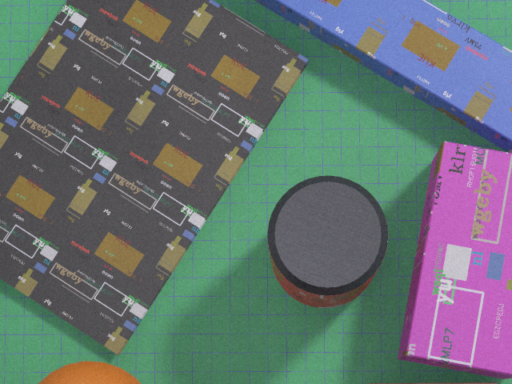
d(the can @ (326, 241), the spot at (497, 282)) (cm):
10.8
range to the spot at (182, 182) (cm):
98.0
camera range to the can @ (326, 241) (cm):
86.0
